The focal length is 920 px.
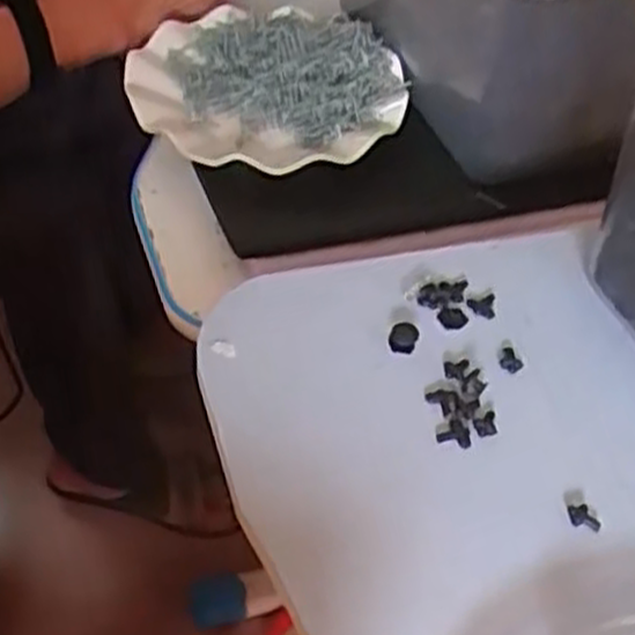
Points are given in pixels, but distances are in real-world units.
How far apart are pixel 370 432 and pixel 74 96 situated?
43.4 cm

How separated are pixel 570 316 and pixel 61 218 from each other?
1.858 feet

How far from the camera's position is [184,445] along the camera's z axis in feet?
4.091

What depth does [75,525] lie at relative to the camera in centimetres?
119.0

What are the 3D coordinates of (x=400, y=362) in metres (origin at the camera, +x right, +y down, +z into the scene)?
(0.038, 0.021, 0.422)

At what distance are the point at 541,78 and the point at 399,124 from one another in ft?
0.342

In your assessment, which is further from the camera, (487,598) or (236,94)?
(236,94)

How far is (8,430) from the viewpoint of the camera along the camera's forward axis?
1.115 meters

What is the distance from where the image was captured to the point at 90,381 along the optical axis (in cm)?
114.2

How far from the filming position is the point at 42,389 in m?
1.130

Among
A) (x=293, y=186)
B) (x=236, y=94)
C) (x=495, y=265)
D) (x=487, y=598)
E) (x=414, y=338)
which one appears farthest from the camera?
(x=236, y=94)

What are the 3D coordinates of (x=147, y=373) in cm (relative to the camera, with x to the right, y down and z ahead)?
(-21.3, 7.0, 114.7)

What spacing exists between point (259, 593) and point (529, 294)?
70.4cm

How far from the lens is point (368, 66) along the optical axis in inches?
25.82

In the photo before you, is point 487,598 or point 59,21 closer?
point 487,598

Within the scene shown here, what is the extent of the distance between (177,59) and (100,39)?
13.1 cm

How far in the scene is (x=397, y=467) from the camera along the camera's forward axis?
0.383 metres

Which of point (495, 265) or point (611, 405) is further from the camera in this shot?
point (495, 265)

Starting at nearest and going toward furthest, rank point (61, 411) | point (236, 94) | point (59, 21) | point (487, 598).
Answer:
point (487, 598) → point (236, 94) → point (59, 21) → point (61, 411)

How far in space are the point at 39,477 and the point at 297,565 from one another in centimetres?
88.4

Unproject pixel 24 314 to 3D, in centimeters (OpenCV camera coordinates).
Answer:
(-32.3, -0.4, 101.0)

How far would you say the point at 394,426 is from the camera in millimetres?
397

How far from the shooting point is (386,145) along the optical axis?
604 millimetres
